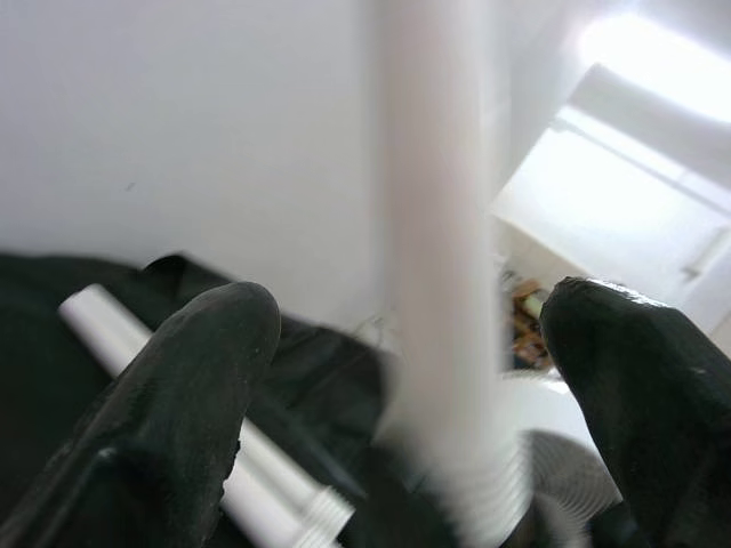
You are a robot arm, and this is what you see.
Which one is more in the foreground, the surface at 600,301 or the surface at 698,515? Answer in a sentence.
Checking the surface at 600,301 against the surface at 698,515, the one with less depth is the surface at 698,515.

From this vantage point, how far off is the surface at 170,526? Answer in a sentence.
The camera sees the surface at 170,526 at a depth of 6.2 centimetres.

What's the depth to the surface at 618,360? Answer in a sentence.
The depth of the surface at 618,360 is 7.5 centimetres.

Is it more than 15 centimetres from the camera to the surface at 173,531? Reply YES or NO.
NO

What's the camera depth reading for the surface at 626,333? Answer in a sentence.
The depth of the surface at 626,333 is 7.5 centimetres.

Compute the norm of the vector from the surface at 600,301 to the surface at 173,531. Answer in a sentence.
The actual distance between the surface at 600,301 and the surface at 173,531 is close to 7.8 centimetres.

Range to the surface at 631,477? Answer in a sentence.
The surface at 631,477 lies at roughly 7.3 centimetres from the camera.

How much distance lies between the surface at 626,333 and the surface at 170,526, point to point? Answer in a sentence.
The estimated distance from the surface at 170,526 to the surface at 626,333 is 7.3 centimetres.

